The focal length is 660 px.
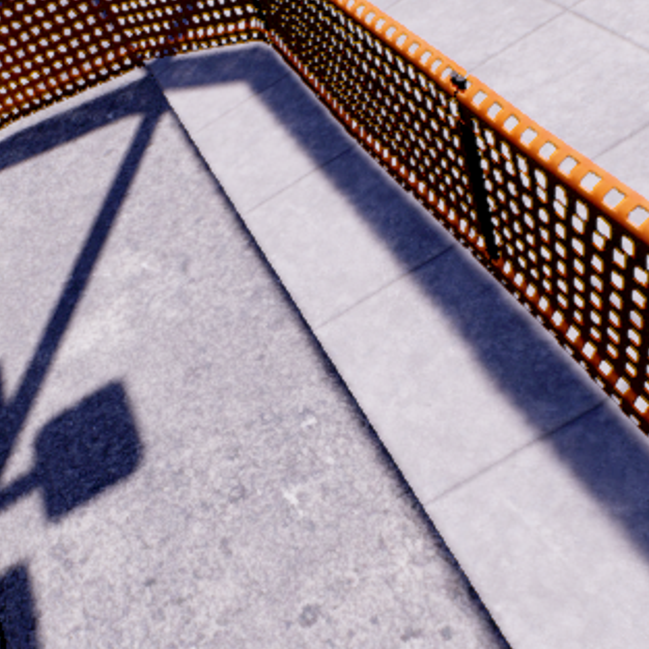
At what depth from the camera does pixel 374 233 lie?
13.3 feet

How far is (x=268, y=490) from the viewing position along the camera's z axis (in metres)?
3.38

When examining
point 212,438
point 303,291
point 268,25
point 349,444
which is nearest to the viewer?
point 349,444

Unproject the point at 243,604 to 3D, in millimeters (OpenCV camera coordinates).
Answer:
(-392, 1354, 3035)

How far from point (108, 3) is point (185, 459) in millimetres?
4607

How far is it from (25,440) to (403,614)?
9.14ft

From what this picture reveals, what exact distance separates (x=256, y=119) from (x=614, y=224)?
3.65 meters

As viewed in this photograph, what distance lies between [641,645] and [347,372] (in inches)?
70.6

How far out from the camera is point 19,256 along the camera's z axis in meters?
5.61

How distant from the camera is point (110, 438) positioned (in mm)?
3980

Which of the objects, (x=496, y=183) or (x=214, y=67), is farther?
(x=214, y=67)

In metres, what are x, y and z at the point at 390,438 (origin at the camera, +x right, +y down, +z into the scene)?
(0.31, 0.56, 3.17)

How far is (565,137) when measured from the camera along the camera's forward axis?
13.1ft

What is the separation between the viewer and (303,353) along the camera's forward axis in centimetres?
387

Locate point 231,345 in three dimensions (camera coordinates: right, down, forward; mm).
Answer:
(-590, 148, 4116)

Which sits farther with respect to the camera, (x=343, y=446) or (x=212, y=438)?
(x=212, y=438)

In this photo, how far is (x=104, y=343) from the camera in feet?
14.9

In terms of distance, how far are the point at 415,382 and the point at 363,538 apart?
2.64 feet

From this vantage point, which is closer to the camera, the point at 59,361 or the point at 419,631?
the point at 419,631

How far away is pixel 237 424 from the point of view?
3.72 meters

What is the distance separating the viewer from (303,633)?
9.38ft

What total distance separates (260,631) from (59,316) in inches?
118

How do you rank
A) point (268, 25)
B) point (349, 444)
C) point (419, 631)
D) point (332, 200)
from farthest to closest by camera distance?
1. point (268, 25)
2. point (332, 200)
3. point (349, 444)
4. point (419, 631)
